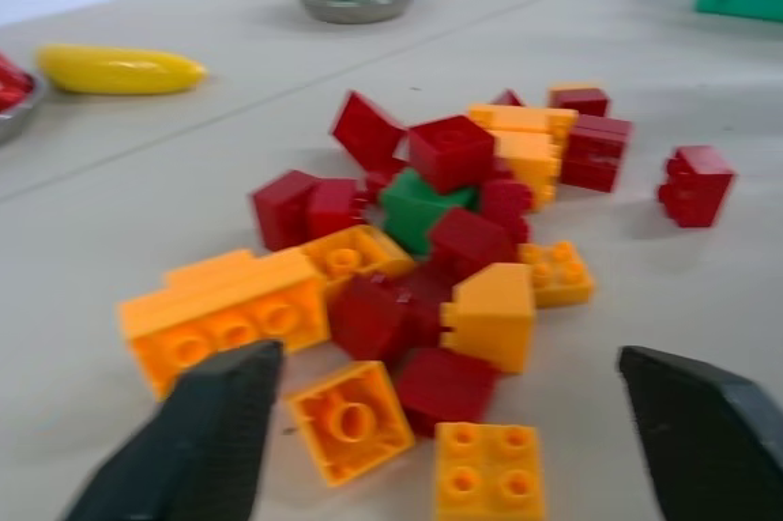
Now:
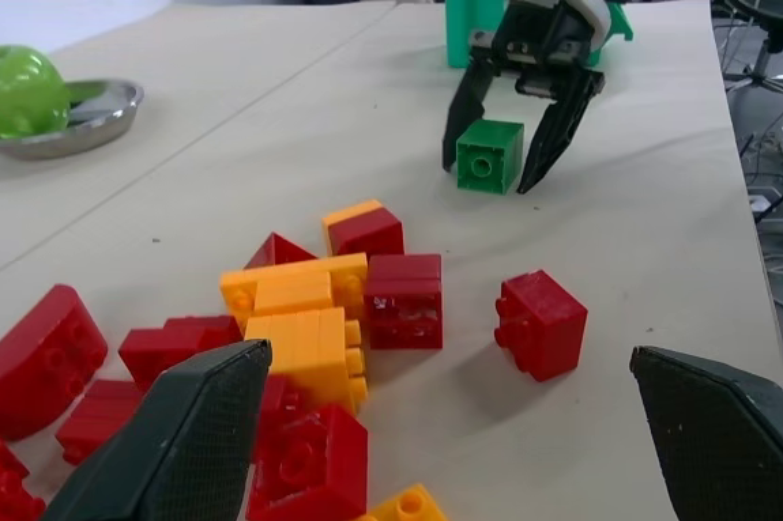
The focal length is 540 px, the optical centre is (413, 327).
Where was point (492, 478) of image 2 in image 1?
[622, 259]
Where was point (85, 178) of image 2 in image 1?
[366, 41]
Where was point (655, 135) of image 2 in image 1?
out of view
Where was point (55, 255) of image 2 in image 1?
[343, 84]
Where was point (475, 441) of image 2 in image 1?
[618, 241]
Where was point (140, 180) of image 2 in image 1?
[407, 49]
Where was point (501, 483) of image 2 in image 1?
[628, 262]
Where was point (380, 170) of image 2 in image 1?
[601, 75]
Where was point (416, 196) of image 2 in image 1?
[625, 98]
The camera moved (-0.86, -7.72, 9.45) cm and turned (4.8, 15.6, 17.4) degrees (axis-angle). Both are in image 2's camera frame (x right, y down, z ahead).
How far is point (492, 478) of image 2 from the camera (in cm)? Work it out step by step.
Match in image 1: (622, 259)
Lens distortion: small
Without the rotation = (622, 259) rotated by (-4.8, -15.6, -17.4) degrees = (446, 273)
Parallax in y = 273 − 478 = -205 px
Pixels from centre = 273 − 327 = -54 px
Depth = (focal length × move down − pixels from centre × move ahead) ÷ parallax = (540 × (-7.72) − (-54) × 9.45) ÷ (-205) = (-4168.8 − (-510.3)) ÷ (-205) = -3658.5 ÷ (-205) = 17.8 cm
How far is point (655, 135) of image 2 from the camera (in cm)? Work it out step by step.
Match in image 1: out of view, so can't triangulate
Depth by eye ≈ 37.9 cm
